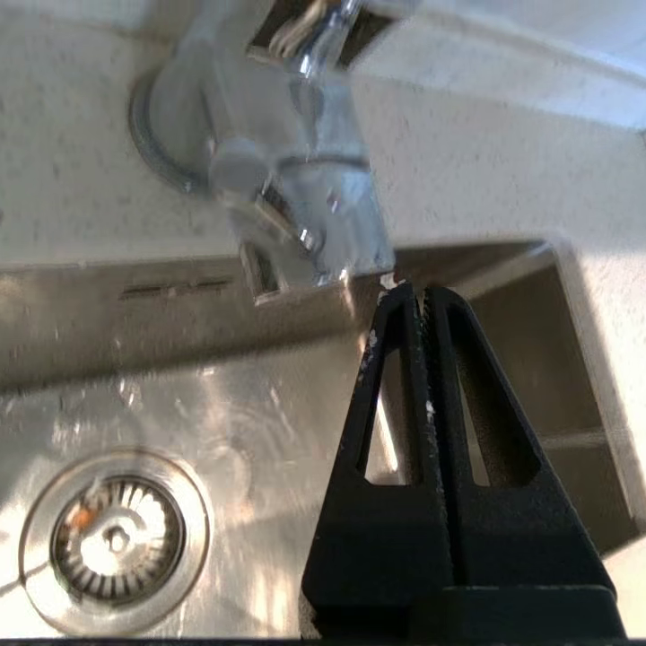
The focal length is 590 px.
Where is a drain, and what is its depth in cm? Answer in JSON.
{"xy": [116, 532], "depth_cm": 38.6}
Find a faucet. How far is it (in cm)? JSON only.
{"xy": [244, 124], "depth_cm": 17.8}
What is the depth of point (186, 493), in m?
0.417
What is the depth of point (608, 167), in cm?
46.0
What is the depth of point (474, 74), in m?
0.345
